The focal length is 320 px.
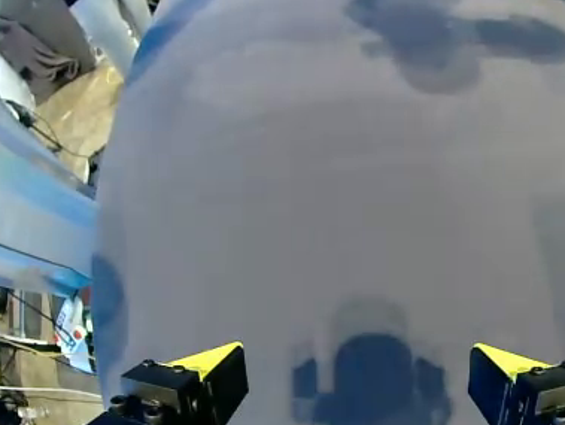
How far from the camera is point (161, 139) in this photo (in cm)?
37.7

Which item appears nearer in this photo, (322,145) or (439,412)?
(439,412)

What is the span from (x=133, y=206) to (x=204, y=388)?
0.32m

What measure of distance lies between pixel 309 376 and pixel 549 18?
621 millimetres

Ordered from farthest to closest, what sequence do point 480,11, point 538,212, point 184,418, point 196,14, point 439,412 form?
point 196,14 > point 480,11 > point 538,212 > point 439,412 > point 184,418

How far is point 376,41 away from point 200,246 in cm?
32.0

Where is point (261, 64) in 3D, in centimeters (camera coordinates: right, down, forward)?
(-3.5, -19.0, 37.6)

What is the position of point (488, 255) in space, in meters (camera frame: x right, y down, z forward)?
(0.178, 0.037, 0.229)

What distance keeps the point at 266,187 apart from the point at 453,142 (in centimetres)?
19.3

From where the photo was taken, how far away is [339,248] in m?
0.27

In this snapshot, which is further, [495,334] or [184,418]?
[495,334]

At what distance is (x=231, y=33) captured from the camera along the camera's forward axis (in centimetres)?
42.3

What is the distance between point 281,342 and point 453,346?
0.488 feet

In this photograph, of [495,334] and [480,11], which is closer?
[495,334]

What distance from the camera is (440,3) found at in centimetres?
35.2

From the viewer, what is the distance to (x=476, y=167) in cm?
25.9

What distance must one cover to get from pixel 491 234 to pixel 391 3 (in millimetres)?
362

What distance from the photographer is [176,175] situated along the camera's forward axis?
34.9 centimetres

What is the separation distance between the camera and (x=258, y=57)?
38.3 cm

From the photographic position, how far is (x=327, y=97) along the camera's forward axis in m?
0.33

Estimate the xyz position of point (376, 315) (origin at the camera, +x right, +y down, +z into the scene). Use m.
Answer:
(0.076, 0.086, 0.242)

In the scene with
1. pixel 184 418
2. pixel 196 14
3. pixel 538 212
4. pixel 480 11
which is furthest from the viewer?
pixel 196 14

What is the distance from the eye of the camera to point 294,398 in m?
0.24
